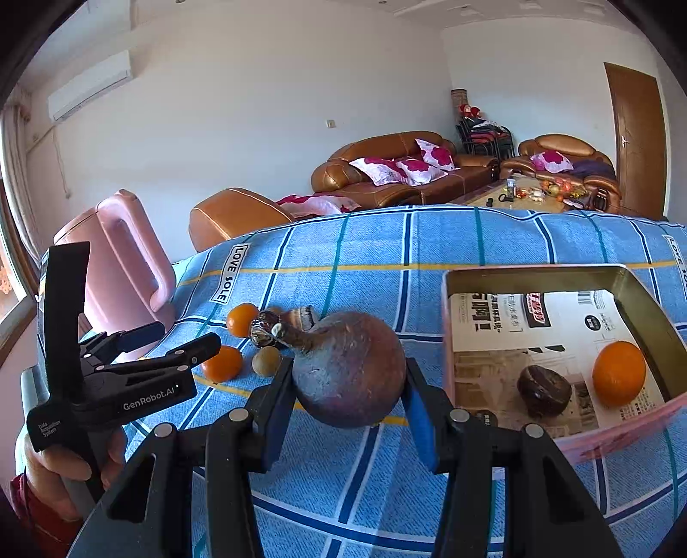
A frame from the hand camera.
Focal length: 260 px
the purple fruit at (x=349, y=363), width
Report lengths in cm. Round it. Return JSON.
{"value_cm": 4}
How far back from the lens is the purple fruit at (x=349, y=363)? Report lengths in cm. Round it. Return JSON.
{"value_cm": 9}
